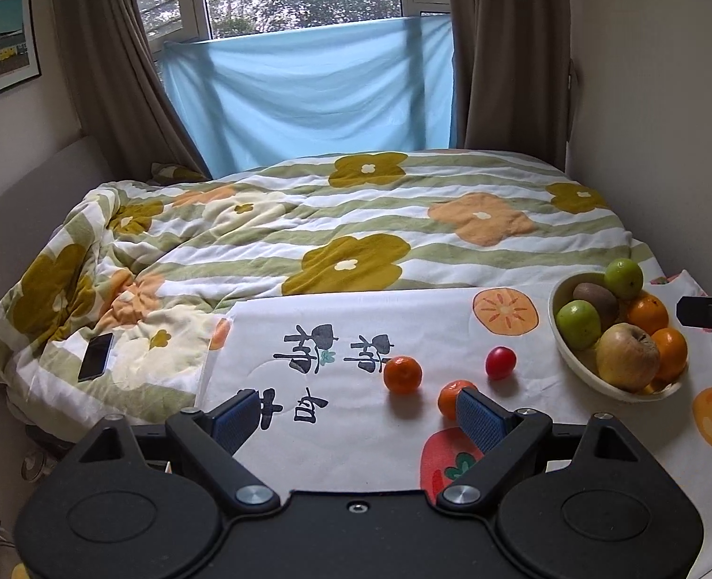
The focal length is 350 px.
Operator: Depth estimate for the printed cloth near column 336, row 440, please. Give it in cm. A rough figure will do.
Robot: Roughly 30 cm from the viewpoint.
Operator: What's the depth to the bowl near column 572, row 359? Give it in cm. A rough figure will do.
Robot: Estimated at 29 cm.
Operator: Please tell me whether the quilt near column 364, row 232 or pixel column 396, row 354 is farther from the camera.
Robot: The farther one is the quilt near column 364, row 232.
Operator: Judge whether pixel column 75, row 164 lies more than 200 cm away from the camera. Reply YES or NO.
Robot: NO
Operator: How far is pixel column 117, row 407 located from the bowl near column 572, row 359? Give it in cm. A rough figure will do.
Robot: Approximately 74 cm.
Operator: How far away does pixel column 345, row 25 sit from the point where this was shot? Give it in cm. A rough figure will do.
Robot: Somewhere near 119 cm.
